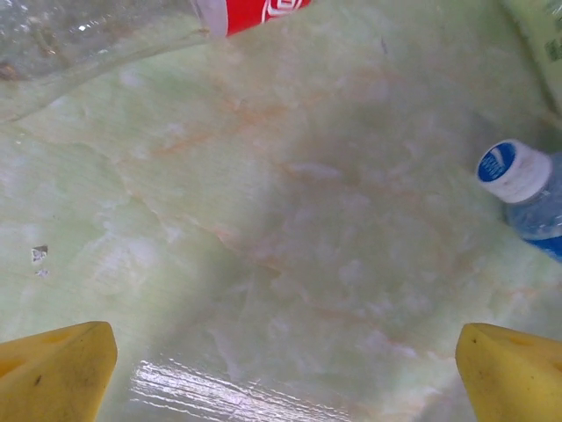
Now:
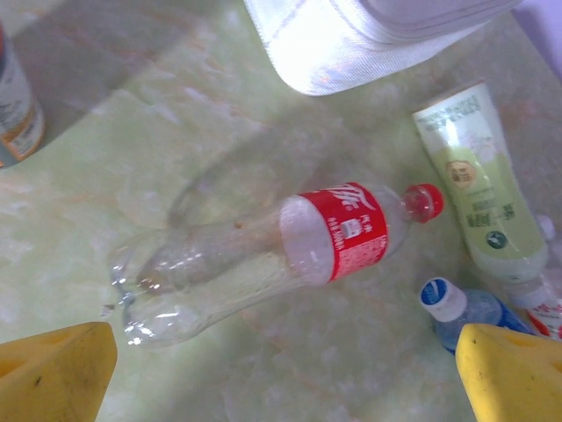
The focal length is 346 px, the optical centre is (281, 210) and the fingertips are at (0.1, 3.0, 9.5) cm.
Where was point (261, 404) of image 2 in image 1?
[264, 339]
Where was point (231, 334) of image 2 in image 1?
[209, 261]
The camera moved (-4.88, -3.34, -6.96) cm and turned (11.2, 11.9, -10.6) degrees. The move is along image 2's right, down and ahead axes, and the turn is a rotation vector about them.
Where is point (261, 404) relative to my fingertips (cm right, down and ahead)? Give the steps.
Match in image 1: (264, 339)
Lens distortion: small
With the camera's turn undone = (264, 339) rotated by (-11.2, -11.9, 10.6) degrees = (150, 417)
Parallax in x = 150 − 261 = -111 px
Pixels from centre = 150 − 281 = -131 px
Depth = (focal length × move right − pixels from centre × move ahead) ÷ parallax = (346 × (-4.88) − (-131) × (-6.96)) ÷ (-111) = (-1688.48 − 911.76) ÷ (-111) = -2600.24 ÷ (-111) = 23.4 cm
Right of the camera = (x − centre x) × depth ÷ focal length = (261 − 281) × 23.4 ÷ 346 = -1.4 cm
Down from the camera = (y − centre y) × depth ÷ focal length = (404 − 210) × 23.4 ÷ 346 = 13.1 cm
Offset = (right, down, depth) − fingertips = (-1.4, 13.1, 23.4) − (0.1, 3.0, 9.5) = (-1.5, 10.1, 13.9) cm
Between the fingers? no
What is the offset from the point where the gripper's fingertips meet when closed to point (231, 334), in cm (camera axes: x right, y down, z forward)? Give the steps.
Match in image 1: (209, 261)
Lens distortion: small
With the camera's turn undone = (209, 261) rotated by (-11.2, -11.9, 10.6) degrees = (108, 316)
Parallax in x = 108 − 231 = -123 px
Pixels from centre = 108 − 281 = -173 px
Depth = (focal length × move right − pixels from centre × move ahead) ÷ parallax = (346 × (-4.88) − (-173) × (-6.96)) ÷ (-123) = (-1688.48 − 1204.08) ÷ (-123) = -2892.56 ÷ (-123) = 23.5 cm
Right of the camera = (x − centre x) × depth ÷ focal length = (231 − 281) × 23.5 ÷ 346 = -3.4 cm
Down from the camera = (y − centre y) × depth ÷ focal length = (334 − 210) × 23.5 ÷ 346 = 8.4 cm
Offset = (right, down, depth) − fingertips = (-3.4, 8.4, 23.5) − (0.1, 3.0, 9.5) = (-3.5, 5.4, 14.0) cm
Between the fingers? no
